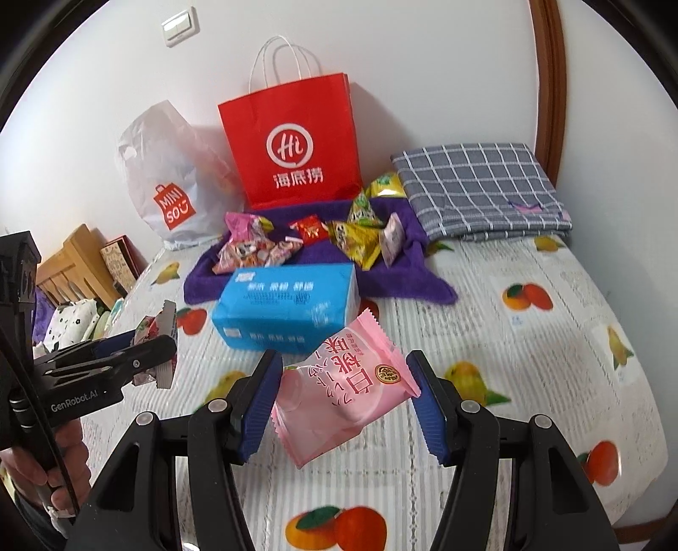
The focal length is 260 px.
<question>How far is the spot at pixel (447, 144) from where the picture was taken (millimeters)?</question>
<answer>Maybe 457 mm.</answer>
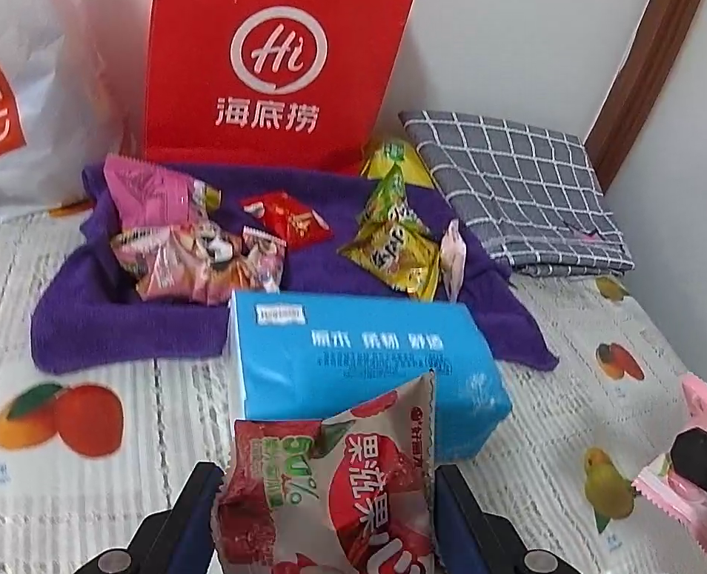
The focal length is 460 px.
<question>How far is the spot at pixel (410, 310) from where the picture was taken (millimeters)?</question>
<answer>Maybe 277 mm.</answer>
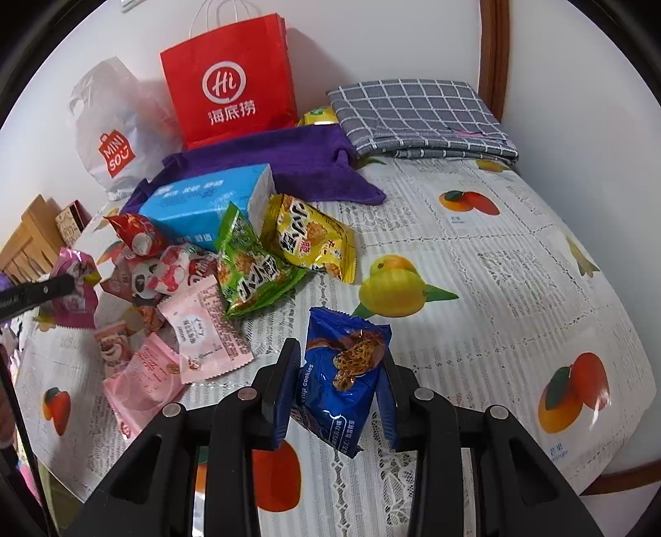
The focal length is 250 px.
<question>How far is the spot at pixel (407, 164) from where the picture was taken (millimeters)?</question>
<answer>Maybe 342 mm.</answer>
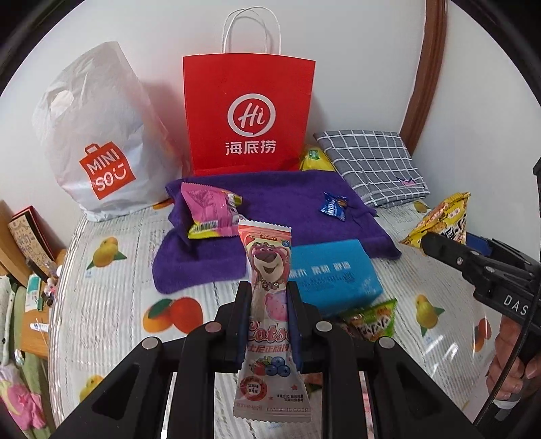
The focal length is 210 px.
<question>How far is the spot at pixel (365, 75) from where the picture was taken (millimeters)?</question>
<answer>Maybe 389 mm.</answer>
